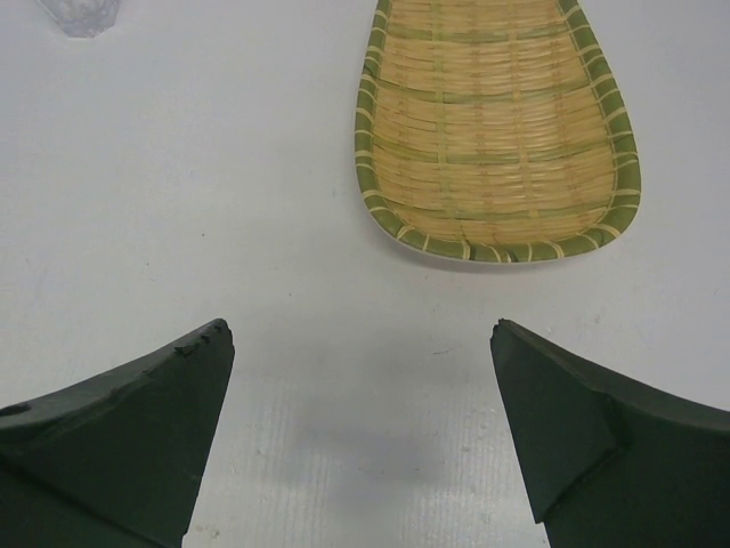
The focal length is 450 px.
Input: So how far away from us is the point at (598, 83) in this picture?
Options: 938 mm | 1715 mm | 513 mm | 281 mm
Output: 281 mm
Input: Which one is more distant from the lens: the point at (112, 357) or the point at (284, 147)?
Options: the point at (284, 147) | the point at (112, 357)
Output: the point at (284, 147)
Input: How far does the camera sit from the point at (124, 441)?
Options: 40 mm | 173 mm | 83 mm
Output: 83 mm
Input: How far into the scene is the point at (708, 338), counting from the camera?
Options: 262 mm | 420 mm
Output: 262 mm
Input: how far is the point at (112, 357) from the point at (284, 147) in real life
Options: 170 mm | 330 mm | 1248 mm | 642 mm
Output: 170 mm
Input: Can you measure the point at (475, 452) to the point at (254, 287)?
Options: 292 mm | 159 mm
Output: 159 mm
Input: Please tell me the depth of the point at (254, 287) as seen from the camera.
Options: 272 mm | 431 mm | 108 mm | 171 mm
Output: 272 mm
